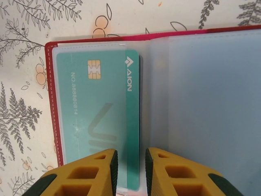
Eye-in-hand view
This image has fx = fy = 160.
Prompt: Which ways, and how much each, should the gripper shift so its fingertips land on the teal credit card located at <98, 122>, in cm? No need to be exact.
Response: left: 2, up: 1, forward: 2

